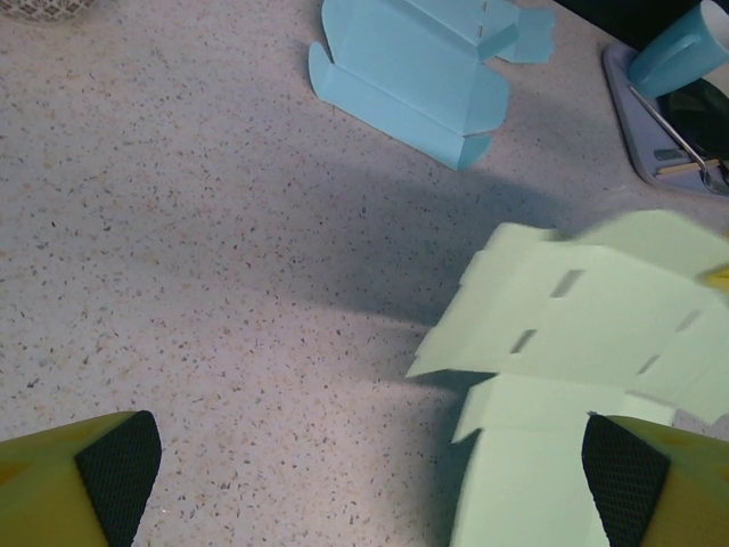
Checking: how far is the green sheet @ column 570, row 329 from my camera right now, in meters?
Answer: roughly 0.282 meters
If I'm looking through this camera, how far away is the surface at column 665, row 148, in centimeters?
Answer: roughly 61.3 centimeters
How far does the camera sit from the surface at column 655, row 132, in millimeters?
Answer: roughly 614 millimeters
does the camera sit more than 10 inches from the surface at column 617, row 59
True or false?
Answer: true
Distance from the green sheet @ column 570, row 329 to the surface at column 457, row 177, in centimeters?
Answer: roughly 19.6 centimeters
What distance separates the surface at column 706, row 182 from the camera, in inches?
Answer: roughly 24.9 inches
